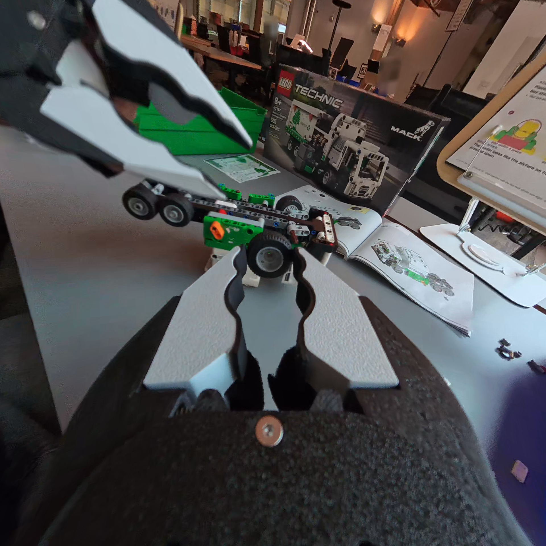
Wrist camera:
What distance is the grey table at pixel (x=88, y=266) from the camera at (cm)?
25.2 centimetres.
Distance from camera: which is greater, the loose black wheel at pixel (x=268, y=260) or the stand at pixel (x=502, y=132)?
The stand.
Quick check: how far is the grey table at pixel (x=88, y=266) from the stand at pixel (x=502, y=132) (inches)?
24.9 inches.
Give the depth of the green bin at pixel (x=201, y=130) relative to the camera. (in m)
0.493 metres.
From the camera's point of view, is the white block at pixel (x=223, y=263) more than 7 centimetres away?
Yes.
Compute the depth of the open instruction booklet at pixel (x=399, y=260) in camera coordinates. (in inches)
14.9 inches.
